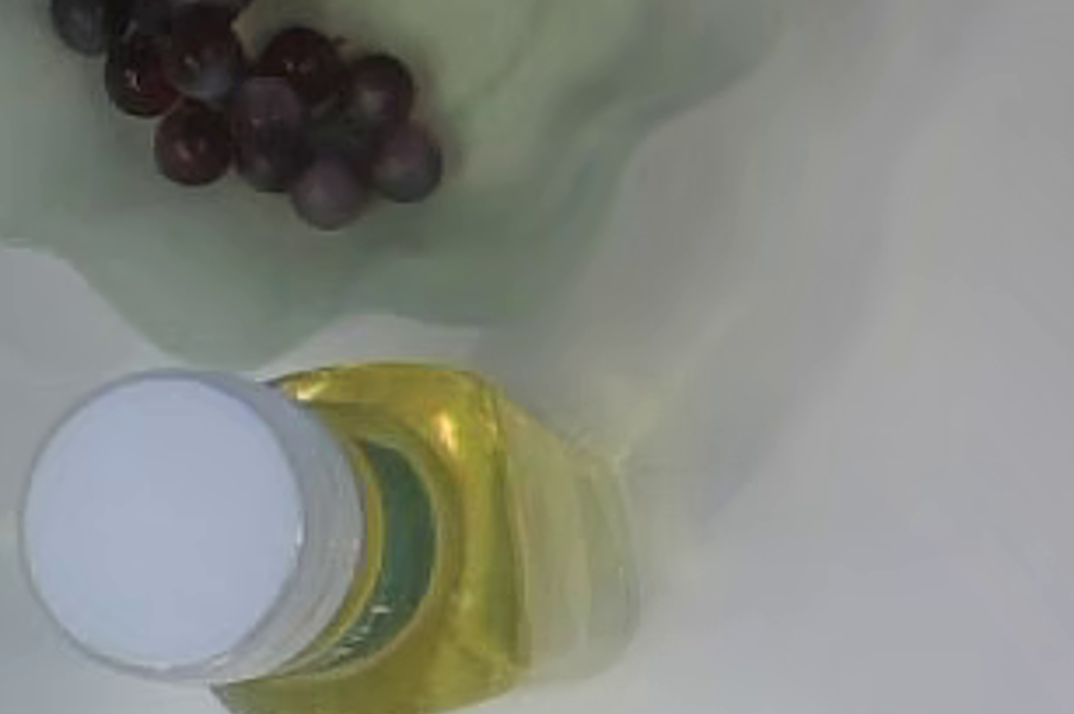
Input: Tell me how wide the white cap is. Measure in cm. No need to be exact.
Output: About 4 cm.
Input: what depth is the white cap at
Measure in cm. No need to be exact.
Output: About 22 cm.
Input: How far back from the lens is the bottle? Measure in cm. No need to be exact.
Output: About 23 cm.
